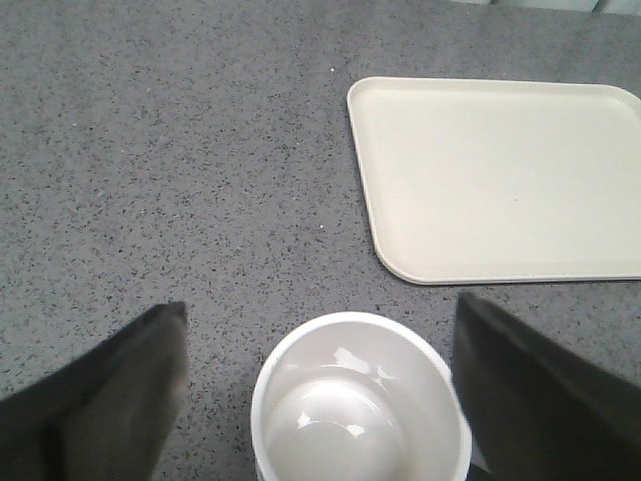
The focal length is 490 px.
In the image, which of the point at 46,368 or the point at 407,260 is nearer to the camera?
the point at 46,368

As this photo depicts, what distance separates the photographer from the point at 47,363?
290 mm

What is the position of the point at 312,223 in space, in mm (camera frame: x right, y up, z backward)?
(-6, -4, -373)

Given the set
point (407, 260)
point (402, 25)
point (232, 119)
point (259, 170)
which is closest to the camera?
point (407, 260)

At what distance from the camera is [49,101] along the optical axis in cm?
41.1

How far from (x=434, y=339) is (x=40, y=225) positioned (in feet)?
0.920

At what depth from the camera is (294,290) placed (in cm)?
33.8

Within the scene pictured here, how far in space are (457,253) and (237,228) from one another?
0.166 m

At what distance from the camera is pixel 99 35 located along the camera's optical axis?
0.468 metres

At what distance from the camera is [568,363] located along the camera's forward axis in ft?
0.261

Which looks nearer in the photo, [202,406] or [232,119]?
[202,406]

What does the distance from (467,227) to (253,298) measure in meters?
0.176

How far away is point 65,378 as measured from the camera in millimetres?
78

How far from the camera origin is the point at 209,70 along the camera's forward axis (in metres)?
0.460

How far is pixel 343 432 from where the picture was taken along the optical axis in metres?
0.289

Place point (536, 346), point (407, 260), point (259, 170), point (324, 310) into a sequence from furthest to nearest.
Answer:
point (259, 170), point (407, 260), point (324, 310), point (536, 346)

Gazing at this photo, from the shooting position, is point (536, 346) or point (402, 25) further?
point (402, 25)

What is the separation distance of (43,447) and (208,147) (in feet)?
1.165

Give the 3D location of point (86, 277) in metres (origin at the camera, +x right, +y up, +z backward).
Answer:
(-0.154, -0.039, -0.324)

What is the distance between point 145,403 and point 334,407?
8.84 inches

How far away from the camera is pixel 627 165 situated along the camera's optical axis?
45.2 centimetres

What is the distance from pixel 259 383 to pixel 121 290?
0.151 metres

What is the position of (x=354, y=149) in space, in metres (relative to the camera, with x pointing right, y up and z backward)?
(0.028, 0.059, -0.424)
